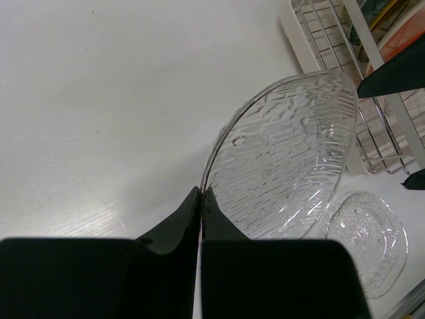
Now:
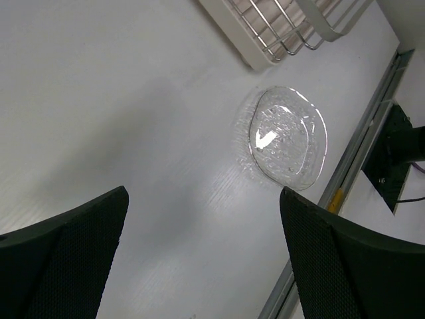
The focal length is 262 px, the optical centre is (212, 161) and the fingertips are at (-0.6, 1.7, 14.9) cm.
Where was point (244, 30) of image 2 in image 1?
[352, 138]
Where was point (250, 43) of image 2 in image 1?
[353, 150]
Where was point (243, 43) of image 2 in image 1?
[346, 149]
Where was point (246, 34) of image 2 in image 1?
[352, 141]
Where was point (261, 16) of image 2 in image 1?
[368, 130]
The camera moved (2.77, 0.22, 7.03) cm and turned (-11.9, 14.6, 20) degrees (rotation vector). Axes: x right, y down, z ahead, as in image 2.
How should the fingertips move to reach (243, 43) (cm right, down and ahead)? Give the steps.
Same point in image 1: (346, 149)
Lens distortion: small
Without the rotation = (346, 149) rotated by (11.9, -14.6, -20) degrees = (255, 65)
Shift in y = 65 - 43 = 22 px
Pixels from centre = 65 - 161 = -96 px
Depth = (focal length × move down - pixels from centre × move ahead) / shift = (262 × 0.22 - (-96) × 7.03) / 22 = (57.64 - (-674.88)) / 22 = 732.52 / 22 = 33.3 cm
Right of the camera ≈ 4.0 cm
Down from the camera ≈ -15.2 cm
Offset = (right, down, depth) - fingertips = (4.0, -15.2, 33.3) - (-0.6, 1.7, 14.9) = (4.6, -16.9, 18.4) cm
Between the fingers? no
